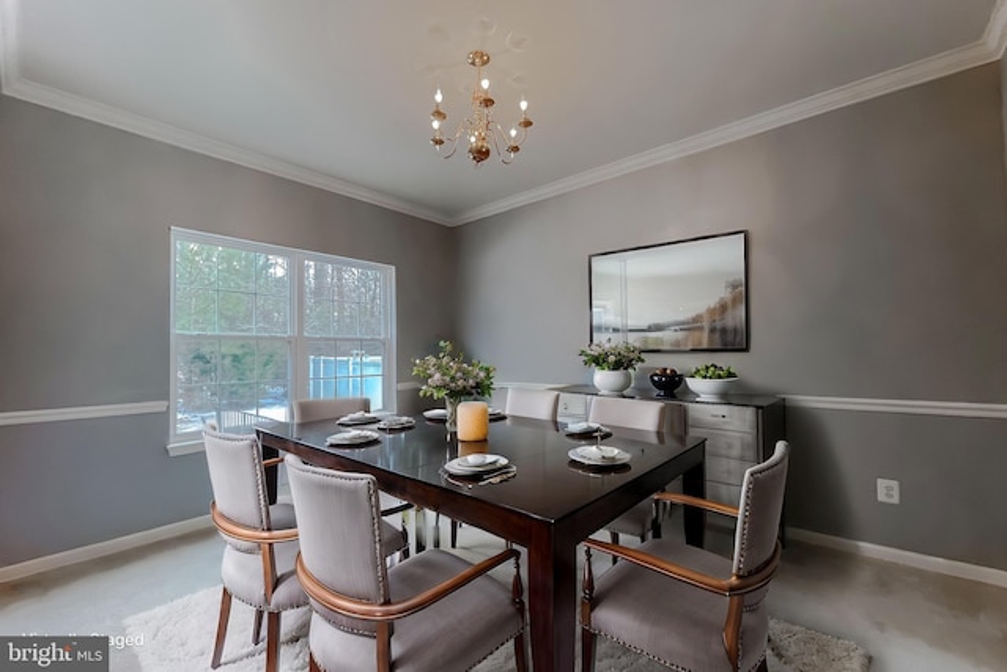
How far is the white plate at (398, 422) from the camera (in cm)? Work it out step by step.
Endpoints: (377, 424), (415, 421)
Real size ≈ 21.7 cm
Apparent size = √((415 − 377)² + (424 − 421)²) = 38 px
Focal length ≈ 430 px
Depth = focal length × real size / apparent size = 430 × 21.7 / 38 = 245.6 cm
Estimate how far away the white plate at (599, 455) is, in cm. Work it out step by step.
Endpoints: (568, 454), (630, 457)
Real size ≈ 23.7 cm
Apparent size = √((630 − 568)² + (457 − 454)²) = 62 px
Depth = focal length × real size / apparent size = 430 × 23.7 / 62 = 164.4 cm
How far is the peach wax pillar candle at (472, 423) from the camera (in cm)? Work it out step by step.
Endpoints: (473, 400), (473, 442)
Real size ≈ 19.4 cm
Apparent size = 442 − 400 = 42 px
Depth = focal length × real size / apparent size = 430 × 19.4 / 42 = 198.6 cm
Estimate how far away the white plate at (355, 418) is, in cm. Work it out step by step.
Endpoints: (336, 421), (378, 416)
Real size ≈ 24.4 cm
Apparent size = √((378 − 336)² + (421 − 416)²) = 42 px
Depth = focal length × real size / apparent size = 430 × 24.4 / 42 = 249.8 cm
